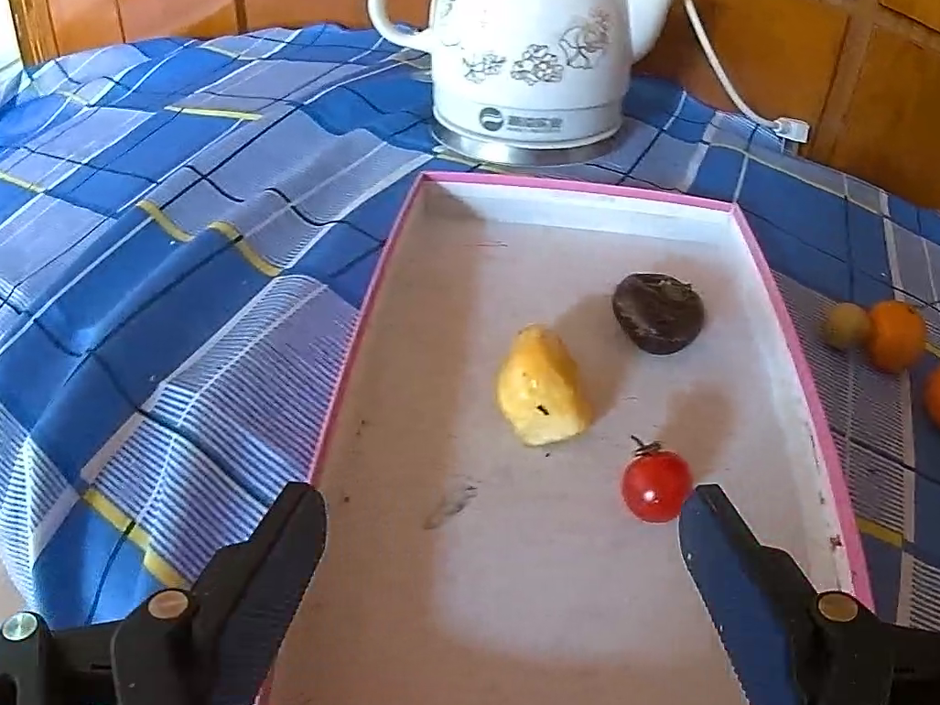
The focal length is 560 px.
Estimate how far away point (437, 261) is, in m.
0.29
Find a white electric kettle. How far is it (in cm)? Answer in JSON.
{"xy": [533, 39], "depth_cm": 32.4}
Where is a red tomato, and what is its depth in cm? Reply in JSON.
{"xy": [654, 482], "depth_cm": 18.4}
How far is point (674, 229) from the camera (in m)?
0.32
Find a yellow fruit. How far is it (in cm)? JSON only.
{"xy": [538, 386], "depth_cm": 20.8}
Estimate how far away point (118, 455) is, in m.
0.20
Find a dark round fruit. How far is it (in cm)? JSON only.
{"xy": [660, 312], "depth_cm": 24.5}
